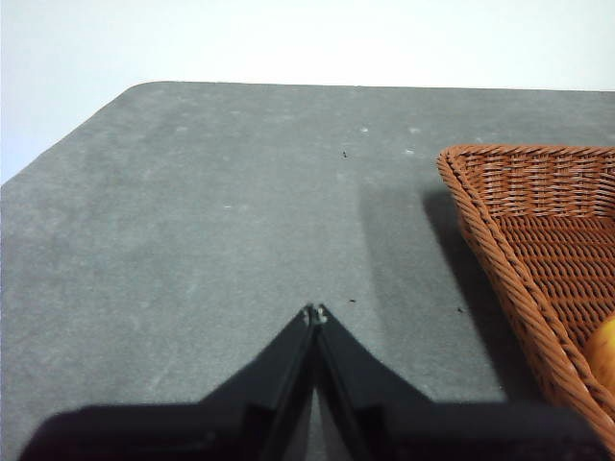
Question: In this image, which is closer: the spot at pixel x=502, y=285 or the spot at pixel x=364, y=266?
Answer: The spot at pixel x=502, y=285.

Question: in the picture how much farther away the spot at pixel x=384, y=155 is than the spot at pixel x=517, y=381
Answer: Around 10.1 in.

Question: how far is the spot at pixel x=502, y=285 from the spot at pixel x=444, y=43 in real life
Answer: Around 22.9 in.

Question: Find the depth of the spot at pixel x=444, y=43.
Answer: Around 27.6 in.

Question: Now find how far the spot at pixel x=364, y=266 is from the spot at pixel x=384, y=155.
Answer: Around 8.3 in.

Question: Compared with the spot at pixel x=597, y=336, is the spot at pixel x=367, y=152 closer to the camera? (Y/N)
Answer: N.

